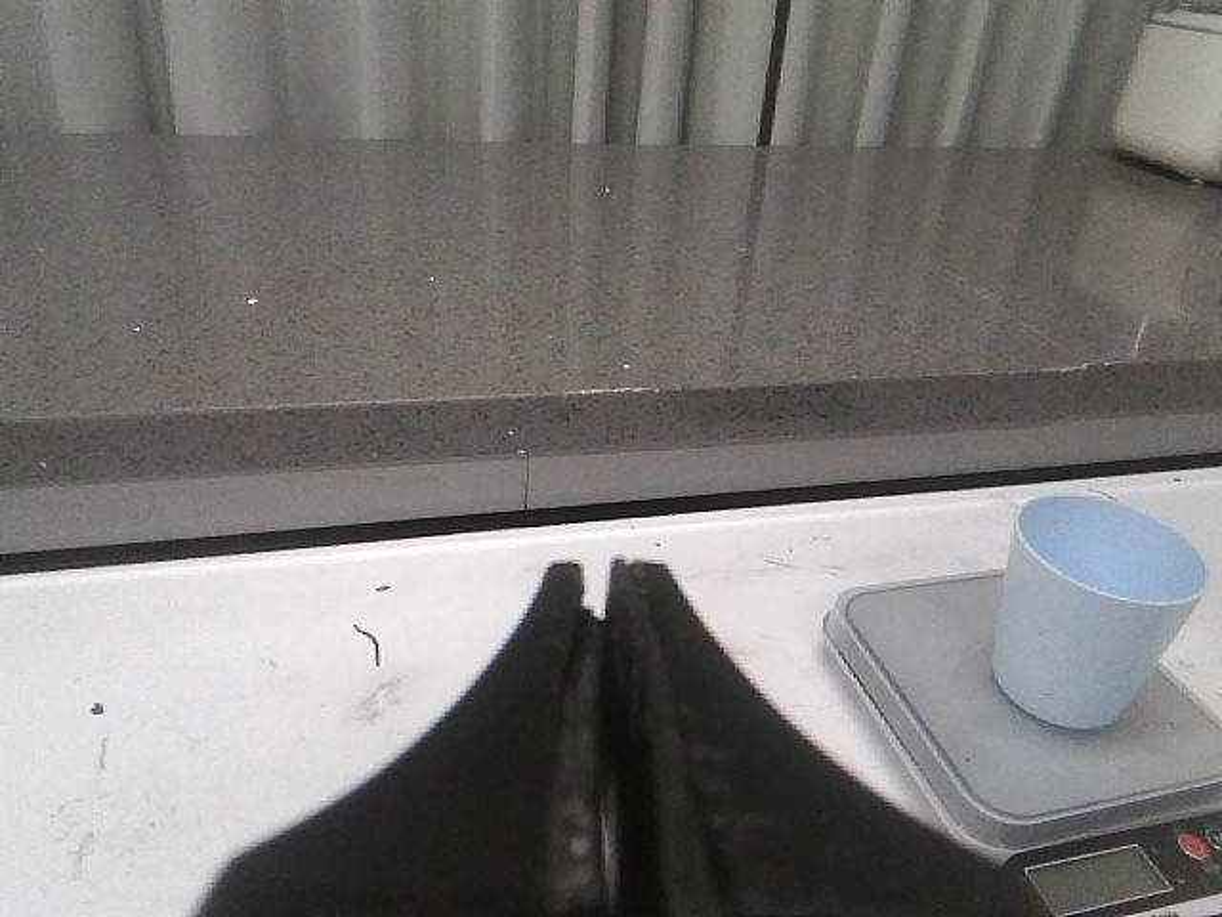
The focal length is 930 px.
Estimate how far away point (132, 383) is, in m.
0.522
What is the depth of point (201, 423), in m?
0.502
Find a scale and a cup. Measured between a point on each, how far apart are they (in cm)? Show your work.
Scale: pixel (1104, 812), depth ≈ 38.4 cm
Cup: pixel (1093, 635), depth ≈ 37.9 cm
Gap in the image plane ≈ 7.3 cm
Depth gap = 38.4 - 37.9 = 0.5 cm
Total distance = sqrt(gap in the image plane^2 + depth gap^2) = sqrt(7.3^2 + 0.5^2) = 7.3 cm
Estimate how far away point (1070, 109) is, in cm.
122.9
